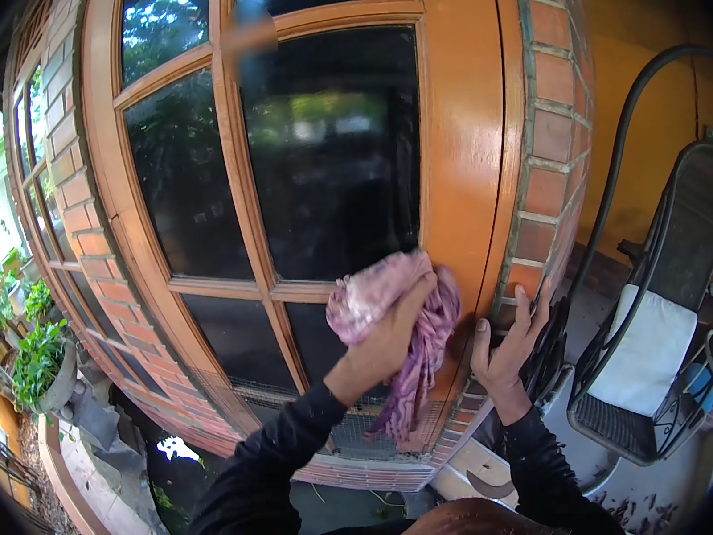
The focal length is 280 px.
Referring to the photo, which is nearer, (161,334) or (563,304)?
(161,334)

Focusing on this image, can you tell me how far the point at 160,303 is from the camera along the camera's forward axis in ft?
1.479

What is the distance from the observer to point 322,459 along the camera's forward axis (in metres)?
0.790

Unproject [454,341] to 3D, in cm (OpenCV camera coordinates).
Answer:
(14.6, 11.0, 38.0)

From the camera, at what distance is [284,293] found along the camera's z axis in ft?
1.235

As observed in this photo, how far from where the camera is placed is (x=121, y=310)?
0.471m

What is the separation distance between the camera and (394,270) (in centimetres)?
30.5

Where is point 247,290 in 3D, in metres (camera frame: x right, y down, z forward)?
(-0.166, 0.036, 0.394)

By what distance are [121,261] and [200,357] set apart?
28.2 cm

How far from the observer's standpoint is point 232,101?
241 mm

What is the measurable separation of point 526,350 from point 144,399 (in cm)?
149.1

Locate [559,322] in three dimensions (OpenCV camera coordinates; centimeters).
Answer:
(68.2, 19.0, 72.6)

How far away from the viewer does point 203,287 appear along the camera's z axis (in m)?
0.408

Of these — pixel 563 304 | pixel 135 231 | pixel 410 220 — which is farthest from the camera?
pixel 563 304

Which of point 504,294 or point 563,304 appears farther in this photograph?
point 563,304

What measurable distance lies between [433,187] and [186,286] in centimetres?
42.0

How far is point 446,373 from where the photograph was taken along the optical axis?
43.2 cm

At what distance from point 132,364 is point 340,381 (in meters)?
0.945

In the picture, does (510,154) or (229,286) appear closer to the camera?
(510,154)

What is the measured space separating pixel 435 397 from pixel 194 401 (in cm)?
69.1

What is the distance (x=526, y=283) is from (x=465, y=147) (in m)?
0.180

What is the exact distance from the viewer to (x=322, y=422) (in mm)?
332

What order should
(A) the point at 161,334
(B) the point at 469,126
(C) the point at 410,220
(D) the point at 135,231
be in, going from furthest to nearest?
1. (A) the point at 161,334
2. (D) the point at 135,231
3. (C) the point at 410,220
4. (B) the point at 469,126
